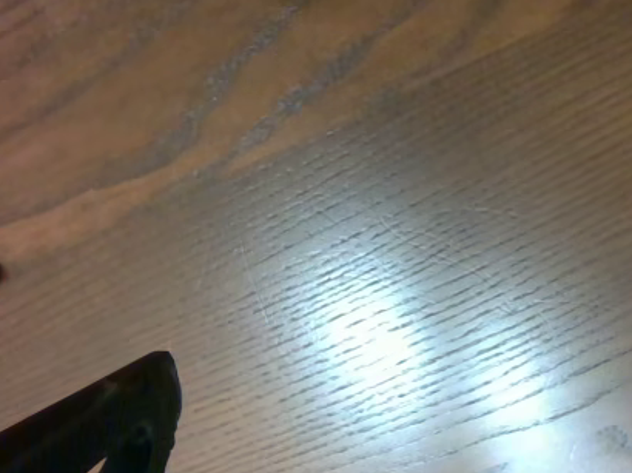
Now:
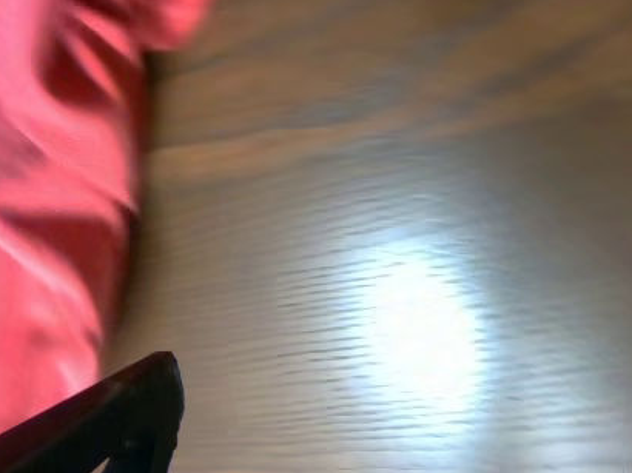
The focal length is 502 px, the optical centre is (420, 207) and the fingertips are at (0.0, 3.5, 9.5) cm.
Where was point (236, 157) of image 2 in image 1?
[57, 228]
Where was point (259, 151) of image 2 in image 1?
[79, 217]
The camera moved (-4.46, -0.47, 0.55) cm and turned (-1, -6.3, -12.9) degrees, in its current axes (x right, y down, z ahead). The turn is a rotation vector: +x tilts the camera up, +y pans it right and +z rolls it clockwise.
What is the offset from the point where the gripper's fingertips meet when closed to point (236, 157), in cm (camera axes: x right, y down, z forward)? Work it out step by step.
Same point in image 1: (57, 228)
Lens distortion: small
Corrected for the turn = (57, 228) rotated by (1, 6.3, 12.9) degrees = (140, 148)
Shift in x = 140 - 236 = -96 px
Pixels from centre = 140 - 420 = -280 px
Depth = (focal length × move right - pixels from centre × move ahead) / shift = (502 × (-4.46) - (-280) × 0.55) / (-96) = (-2238.92 - (-154)) / (-96) = -2084.92 / (-96) = 21.7 cm
Right of the camera = (x - centre x) × depth / focal length = (236 - 420) × 21.7 / 502 = -8.0 cm
Down from the camera = (y - centre y) × depth / focal length = (157 - 207) × 21.7 / 502 = -2.2 cm
From the fingertips = (right, down, depth) - fingertips = (-8.0, -2.2, 21.7) - (0.0, 3.5, 9.5) = (-8.0, -5.7, 12.2) cm
Would the fingertips close on that exact spot? no
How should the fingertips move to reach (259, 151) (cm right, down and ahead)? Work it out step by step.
Same point in image 1: (79, 217)
Lens distortion: small
Corrected for the turn = (79, 217) rotated by (1, 6.3, 12.9) degrees = (160, 142)
Shift in x = 160 - 259 = -99 px
Pixels from centre = 160 - 420 = -260 px
Depth = (focal length × move right - pixels from centre × move ahead) / shift = (502 × (-4.46) - (-260) × 0.55) / (-99) = (-2238.92 - (-143)) / (-99) = -2095.92 / (-99) = 21.2 cm
Right of the camera = (x - centre x) × depth / focal length = (259 - 420) × 21.2 / 502 = -6.8 cm
Down from the camera = (y - centre y) × depth / focal length = (151 - 207) × 21.2 / 502 = -2.4 cm
From the fingertips = (right, down, depth) - fingertips = (-6.8, -2.4, 21.2) - (0.0, 3.5, 9.5) = (-6.8, -5.9, 11.7) cm
Would the fingertips close on that exact spot? no
